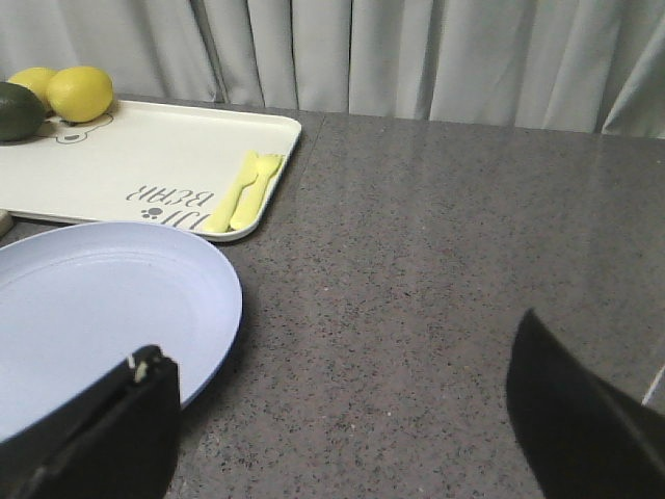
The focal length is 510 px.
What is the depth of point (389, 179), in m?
0.576
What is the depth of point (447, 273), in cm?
44.6
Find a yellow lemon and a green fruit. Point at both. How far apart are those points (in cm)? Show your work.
Yellow lemon: at (79, 93), depth ≈ 62.7 cm
Green fruit: at (22, 109), depth ≈ 58.8 cm
Difference in the image plane ≈ 5.5 cm
Depth difference = 62.7 - 58.8 = 3.9 cm
Total distance = sqrt(difference in the image plane^2 + depth difference^2) = sqrt(5.5^2 + 3.9^2) = 6.7 cm
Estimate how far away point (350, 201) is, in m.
0.536
